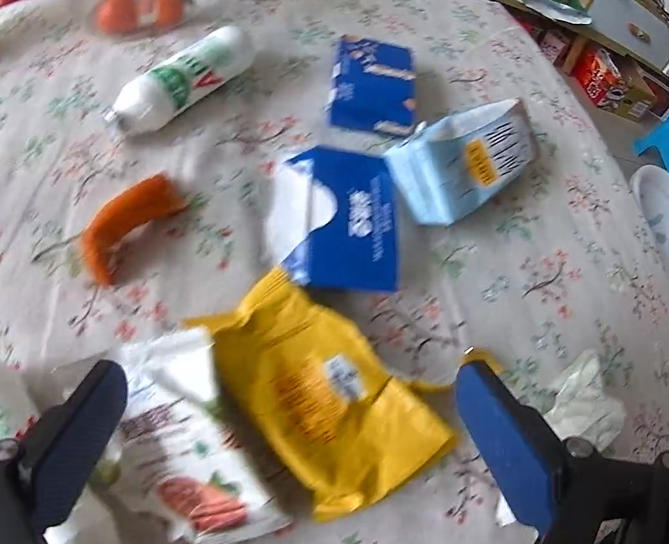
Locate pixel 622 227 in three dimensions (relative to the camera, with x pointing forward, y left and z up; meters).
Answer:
(0.289, -0.264, 0.035)

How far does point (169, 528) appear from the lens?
141 mm

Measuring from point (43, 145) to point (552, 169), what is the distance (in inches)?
15.66

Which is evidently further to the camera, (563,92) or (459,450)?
(563,92)

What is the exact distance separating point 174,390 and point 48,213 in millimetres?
140

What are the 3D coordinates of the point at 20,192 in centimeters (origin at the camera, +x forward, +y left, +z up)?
(19.1, 19.9, 4.9)

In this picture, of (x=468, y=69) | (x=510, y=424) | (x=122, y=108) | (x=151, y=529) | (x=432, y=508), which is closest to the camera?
(x=510, y=424)

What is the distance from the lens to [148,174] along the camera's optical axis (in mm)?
215

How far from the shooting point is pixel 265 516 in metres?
0.136

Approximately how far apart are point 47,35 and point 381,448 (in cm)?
43.7

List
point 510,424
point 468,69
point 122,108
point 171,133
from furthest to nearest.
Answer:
point 468,69, point 171,133, point 122,108, point 510,424

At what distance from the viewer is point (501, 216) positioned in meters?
0.260

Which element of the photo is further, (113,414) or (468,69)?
(468,69)

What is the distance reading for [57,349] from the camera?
162mm

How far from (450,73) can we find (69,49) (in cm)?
34.9

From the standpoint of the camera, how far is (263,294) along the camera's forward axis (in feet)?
0.609

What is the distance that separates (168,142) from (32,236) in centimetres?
10.5

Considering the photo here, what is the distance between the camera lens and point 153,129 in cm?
21.8

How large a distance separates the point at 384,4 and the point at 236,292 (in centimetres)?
36.0

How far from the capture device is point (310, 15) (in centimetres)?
32.3

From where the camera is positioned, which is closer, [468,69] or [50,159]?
[50,159]

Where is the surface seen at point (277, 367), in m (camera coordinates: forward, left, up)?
(0.175, 0.025, -0.044)

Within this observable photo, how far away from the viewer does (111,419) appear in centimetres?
9.3
